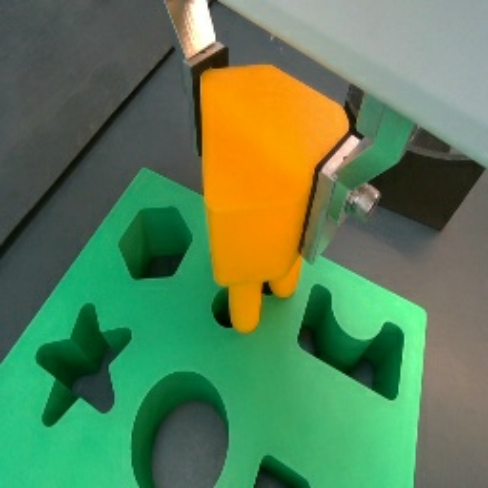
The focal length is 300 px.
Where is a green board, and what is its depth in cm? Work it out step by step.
Pixel: (143, 296)
Edge pixels: (27, 328), (424, 328)
Span in pixels = 424 - 27 = 397 px
True span: about 25.3 cm
Distance = focal length * true span / span in pixels = 300 * 25.3 / 397 = 19.1 cm
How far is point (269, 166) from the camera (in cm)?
11.3
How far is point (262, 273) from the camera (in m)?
0.135
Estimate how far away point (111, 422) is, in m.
0.164
